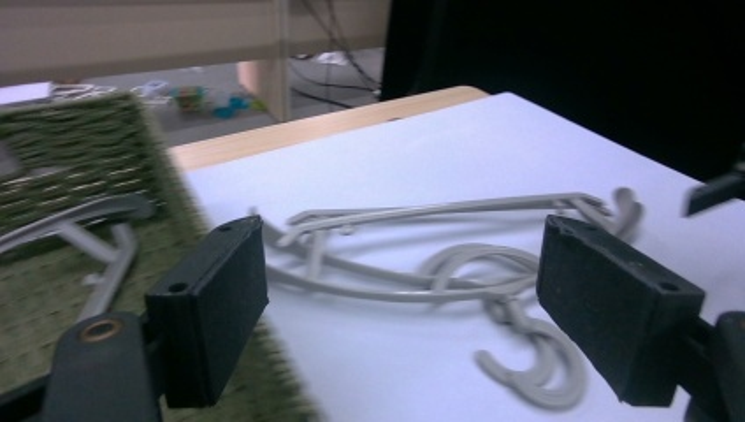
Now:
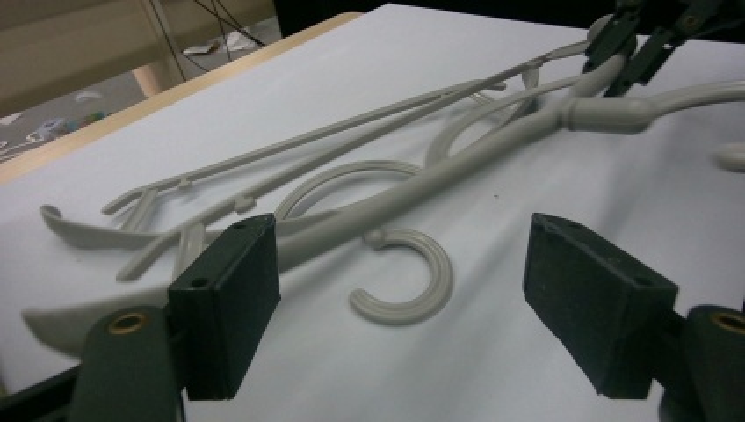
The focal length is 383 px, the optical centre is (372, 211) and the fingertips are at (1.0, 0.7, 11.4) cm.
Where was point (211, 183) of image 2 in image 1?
[367, 225]
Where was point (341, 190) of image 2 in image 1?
[474, 265]
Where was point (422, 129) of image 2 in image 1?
[539, 229]
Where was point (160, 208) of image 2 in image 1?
[328, 233]
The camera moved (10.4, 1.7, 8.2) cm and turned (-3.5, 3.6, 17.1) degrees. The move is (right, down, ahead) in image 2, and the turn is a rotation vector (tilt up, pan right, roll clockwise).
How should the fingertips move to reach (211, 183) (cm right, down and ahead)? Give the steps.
Same point in image 1: (367, 225)
Lens distortion: small
Corrected for the turn = (367, 225) rotated by (3.5, -3.6, -17.1) degrees = (344, 206)
Shift in x = 344 - 211 = 133 px
Pixels from centre = 344 - 372 = -28 px
Depth = (focal length * move right - pixels from centre * move ahead) / shift = (383 * 10.4 - (-28) * 8.2) / 133 = (3983.2 - (-229.6)) / 133 = 4212.8 / 133 = 31.7 cm
Right of the camera = (x - centre x) * depth / focal length = (211 - 372) * 31.7 / 383 = -13.3 cm
Down from the camera = (y - centre y) * depth / focal length = (183 - 211) * 31.7 / 383 = -2.3 cm
From the fingertips = (right, down, depth) - fingertips = (-13.3, -2.3, 31.7) - (1.0, 0.7, 11.4) = (-14.3, -3.0, 20.3) cm
Would closing now pinch that exact spot? no
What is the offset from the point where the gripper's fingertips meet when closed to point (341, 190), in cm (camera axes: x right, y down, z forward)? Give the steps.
Same point in image 1: (474, 265)
Lens distortion: small
Corrected for the turn = (474, 265) rotated by (3.5, -3.6, -17.1) degrees = (456, 213)
Shift in x = 456 - 341 = 115 px
Pixels from centre = 456 - 372 = 84 px
Depth = (focal length * move right - pixels from centre * move ahead) / shift = (383 * 10.4 - 84 * 8.2) / 115 = (3983.2 - 688.8) / 115 = 3294.4 / 115 = 28.6 cm
Right of the camera = (x - centre x) * depth / focal length = (341 - 372) * 28.6 / 383 = -2.3 cm
Down from the camera = (y - centre y) * depth / focal length = (190 - 211) * 28.6 / 383 = -1.6 cm
From the fingertips = (right, down, depth) - fingertips = (-2.3, -1.6, 28.6) - (1.0, 0.7, 11.4) = (-3.3, -2.3, 17.2) cm
Would closing now pinch that exact spot? no
